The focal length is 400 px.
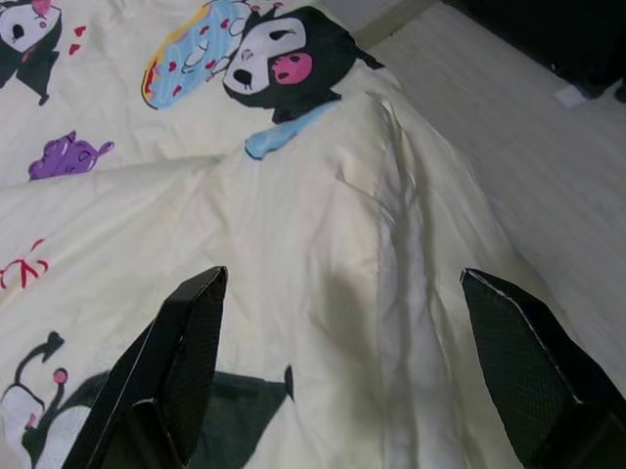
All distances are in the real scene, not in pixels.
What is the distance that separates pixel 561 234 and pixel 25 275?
898 millimetres

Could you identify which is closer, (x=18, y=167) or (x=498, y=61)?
(x=18, y=167)

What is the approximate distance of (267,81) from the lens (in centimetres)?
39.9

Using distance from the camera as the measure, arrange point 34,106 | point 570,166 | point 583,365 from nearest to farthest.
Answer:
point 583,365, point 34,106, point 570,166

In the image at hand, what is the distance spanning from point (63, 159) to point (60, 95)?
12.5cm

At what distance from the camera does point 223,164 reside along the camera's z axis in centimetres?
36.4

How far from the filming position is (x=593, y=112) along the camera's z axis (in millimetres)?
822

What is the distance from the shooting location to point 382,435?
0.15m

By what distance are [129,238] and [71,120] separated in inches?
9.05

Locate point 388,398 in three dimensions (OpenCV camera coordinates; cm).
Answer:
(3.0, 6.8, 15.9)

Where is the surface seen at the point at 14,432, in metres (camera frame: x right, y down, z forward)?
(-0.229, 0.153, 0.301)

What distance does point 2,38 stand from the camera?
24.64 inches

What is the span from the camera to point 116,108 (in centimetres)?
46.7

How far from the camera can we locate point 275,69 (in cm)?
40.5

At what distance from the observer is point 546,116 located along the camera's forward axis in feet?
2.84

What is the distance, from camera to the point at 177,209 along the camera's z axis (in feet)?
1.21

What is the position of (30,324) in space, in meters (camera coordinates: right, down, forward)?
(-0.259, 0.086, 0.358)

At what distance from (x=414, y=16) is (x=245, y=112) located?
30.04 inches

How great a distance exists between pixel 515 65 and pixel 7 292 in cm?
96.7

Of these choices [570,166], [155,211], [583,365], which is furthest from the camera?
[570,166]

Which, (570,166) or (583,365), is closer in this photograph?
(583,365)

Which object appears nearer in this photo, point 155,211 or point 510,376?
point 510,376

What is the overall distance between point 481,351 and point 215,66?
41.3 centimetres
